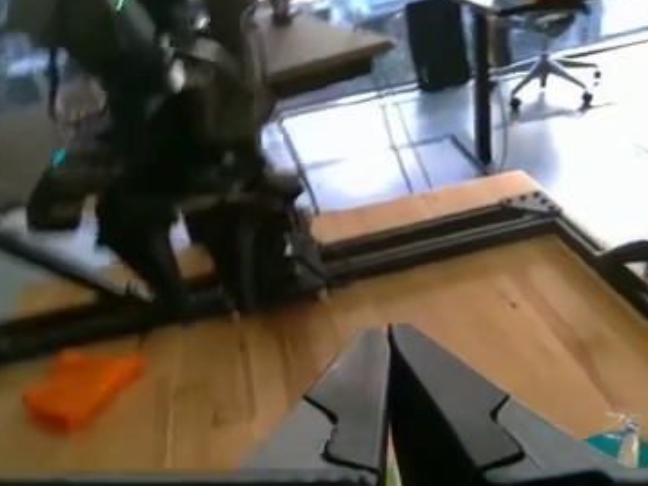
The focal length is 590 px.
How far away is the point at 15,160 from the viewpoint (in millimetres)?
1113

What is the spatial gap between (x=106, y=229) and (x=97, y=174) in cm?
3.9

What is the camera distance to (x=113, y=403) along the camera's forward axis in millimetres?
619

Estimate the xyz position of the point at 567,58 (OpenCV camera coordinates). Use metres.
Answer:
(1.573, -1.192, 3.753)

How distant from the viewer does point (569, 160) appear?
2.735 meters

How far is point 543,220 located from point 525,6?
1757 millimetres

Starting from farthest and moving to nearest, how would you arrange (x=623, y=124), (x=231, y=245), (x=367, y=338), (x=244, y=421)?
(x=623, y=124), (x=231, y=245), (x=244, y=421), (x=367, y=338)

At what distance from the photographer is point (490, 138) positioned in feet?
9.236

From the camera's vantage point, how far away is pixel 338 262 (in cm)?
76.4

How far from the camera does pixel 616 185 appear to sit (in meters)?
2.474

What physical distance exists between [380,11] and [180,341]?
3.362 metres

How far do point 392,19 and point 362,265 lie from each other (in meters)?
3.263

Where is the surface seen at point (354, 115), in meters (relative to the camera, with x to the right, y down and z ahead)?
(0.195, -0.797, 3.663)

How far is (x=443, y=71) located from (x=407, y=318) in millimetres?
3196

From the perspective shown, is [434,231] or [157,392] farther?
[434,231]

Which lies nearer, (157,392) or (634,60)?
(157,392)

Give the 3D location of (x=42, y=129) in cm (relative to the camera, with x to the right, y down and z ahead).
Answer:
(-58.7, -23.7, 123.9)

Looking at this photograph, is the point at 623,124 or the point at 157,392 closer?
the point at 157,392

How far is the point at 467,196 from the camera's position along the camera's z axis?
86.5 cm

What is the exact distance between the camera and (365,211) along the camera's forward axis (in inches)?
34.66

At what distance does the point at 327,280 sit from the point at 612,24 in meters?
3.933

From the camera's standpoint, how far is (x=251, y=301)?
0.712 metres

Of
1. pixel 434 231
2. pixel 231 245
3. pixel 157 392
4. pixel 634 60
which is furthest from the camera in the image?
pixel 634 60
